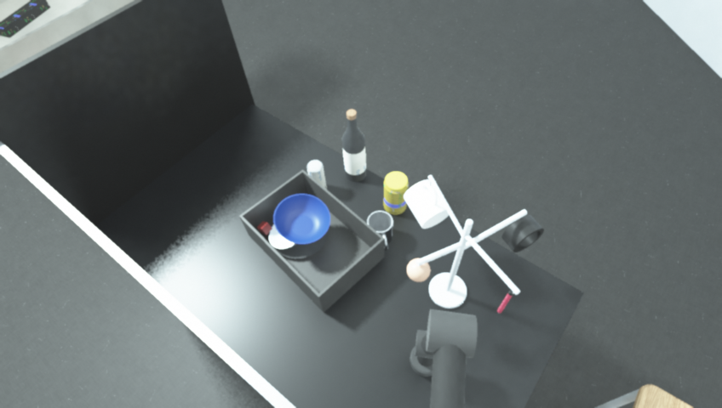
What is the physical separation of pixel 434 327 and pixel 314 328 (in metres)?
0.676

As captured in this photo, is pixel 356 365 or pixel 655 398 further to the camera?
pixel 655 398

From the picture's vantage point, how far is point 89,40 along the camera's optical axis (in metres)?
1.166

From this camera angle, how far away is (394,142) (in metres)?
2.760

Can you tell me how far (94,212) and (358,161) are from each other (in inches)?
35.76

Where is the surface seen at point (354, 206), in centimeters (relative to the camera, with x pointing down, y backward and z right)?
(0.7, -148.1, -2.2)

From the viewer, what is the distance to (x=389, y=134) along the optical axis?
2.800 meters

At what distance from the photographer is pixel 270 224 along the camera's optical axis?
4.747 ft

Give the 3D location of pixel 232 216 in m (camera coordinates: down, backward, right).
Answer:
(0.043, -1.476, -0.447)

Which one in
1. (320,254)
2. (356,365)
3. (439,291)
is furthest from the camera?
(320,254)

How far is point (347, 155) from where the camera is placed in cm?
143.1

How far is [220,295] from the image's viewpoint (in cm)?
131.0

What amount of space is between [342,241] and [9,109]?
0.968m

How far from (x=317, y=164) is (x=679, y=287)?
1.954 meters

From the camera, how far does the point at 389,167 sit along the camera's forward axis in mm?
2640

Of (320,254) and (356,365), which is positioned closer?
(356,365)

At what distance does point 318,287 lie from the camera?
1.309 meters

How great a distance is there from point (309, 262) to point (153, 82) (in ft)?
2.532

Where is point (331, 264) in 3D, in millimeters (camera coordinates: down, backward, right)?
(193, -1352, -93)

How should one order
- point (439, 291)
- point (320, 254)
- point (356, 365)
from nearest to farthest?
1. point (356, 365)
2. point (439, 291)
3. point (320, 254)

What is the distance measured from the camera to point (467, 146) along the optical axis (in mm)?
2716

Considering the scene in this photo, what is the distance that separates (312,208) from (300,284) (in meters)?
0.248
